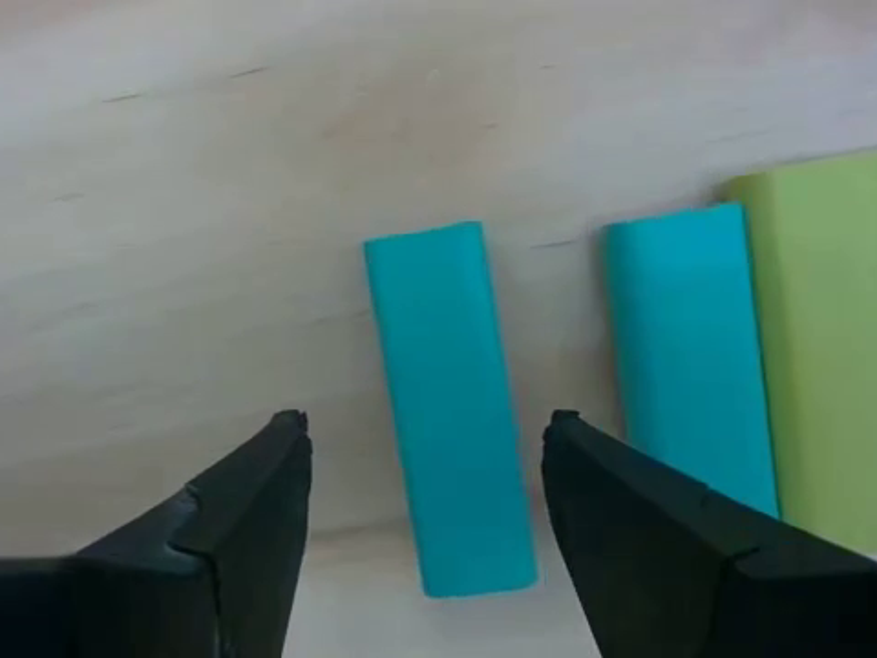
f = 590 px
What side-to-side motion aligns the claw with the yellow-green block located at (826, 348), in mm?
76 millimeters right or so.
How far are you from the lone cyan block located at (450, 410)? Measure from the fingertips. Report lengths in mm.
About 14 millimeters from the lone cyan block located at (450, 410).
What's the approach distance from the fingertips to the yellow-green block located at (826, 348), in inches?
About 0.3 inches along the axis.
